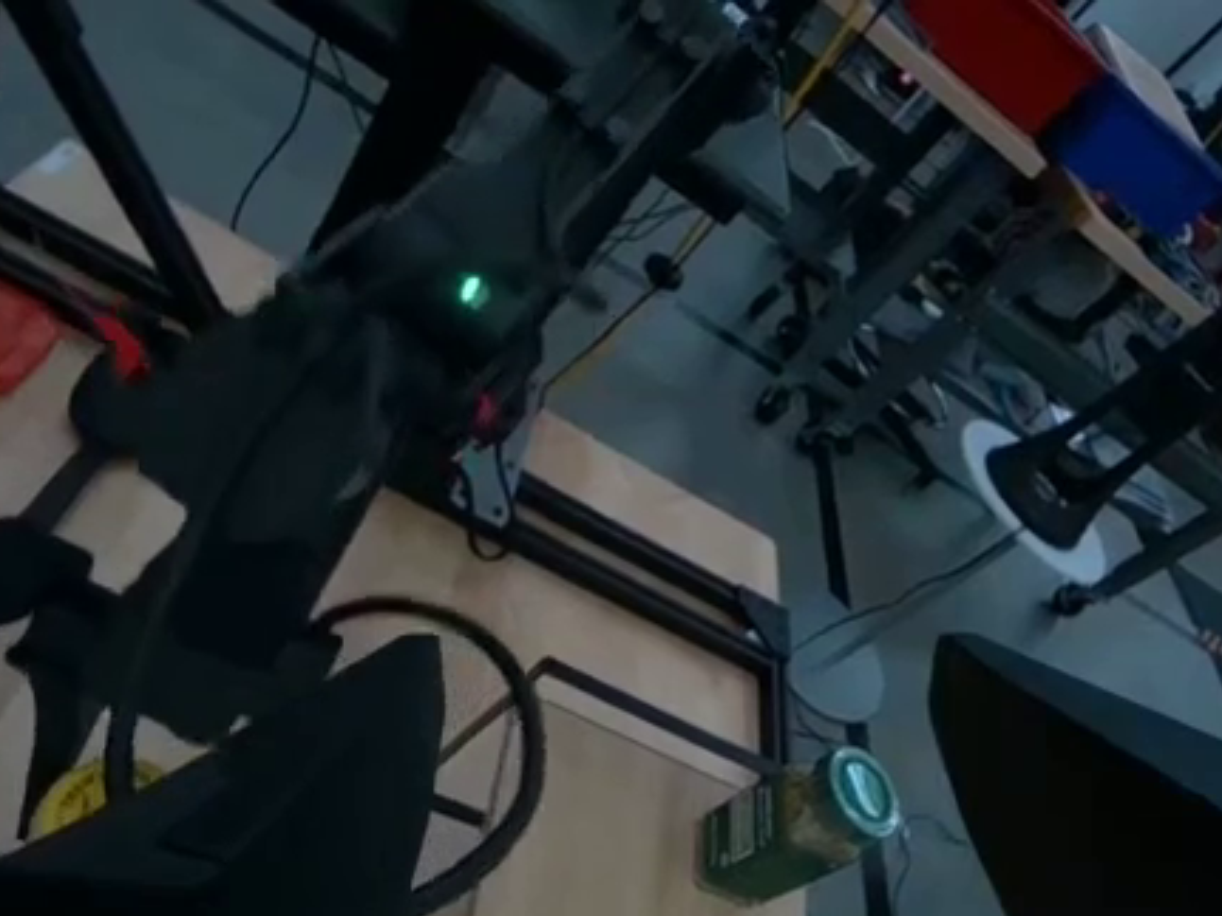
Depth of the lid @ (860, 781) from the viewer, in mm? It's roughly 435 mm from the lens.
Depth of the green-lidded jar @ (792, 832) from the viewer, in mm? It's roughly 438 mm from the lens.
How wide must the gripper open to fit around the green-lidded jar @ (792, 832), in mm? Maybe 51 mm.
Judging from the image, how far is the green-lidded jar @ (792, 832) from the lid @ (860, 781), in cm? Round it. That's roughly 4 cm.
